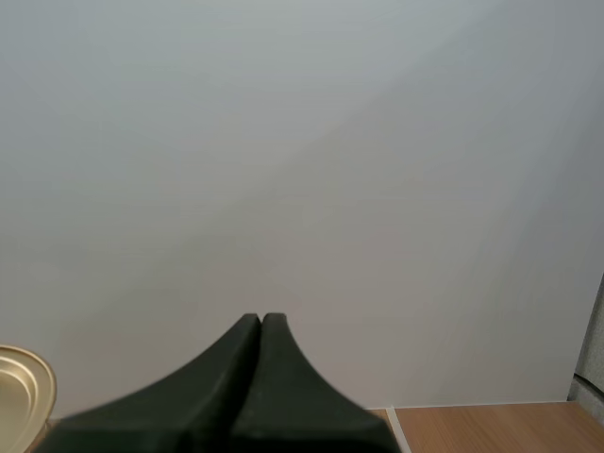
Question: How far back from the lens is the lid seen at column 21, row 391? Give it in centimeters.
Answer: 27.8 cm

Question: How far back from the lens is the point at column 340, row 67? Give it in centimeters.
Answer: 36.1 cm

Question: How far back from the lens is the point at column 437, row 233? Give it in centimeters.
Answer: 42.5 cm

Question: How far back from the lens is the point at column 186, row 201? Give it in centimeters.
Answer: 40.0 cm

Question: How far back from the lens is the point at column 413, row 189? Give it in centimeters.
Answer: 40.6 cm

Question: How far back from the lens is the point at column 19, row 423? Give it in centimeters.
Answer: 26.2 cm

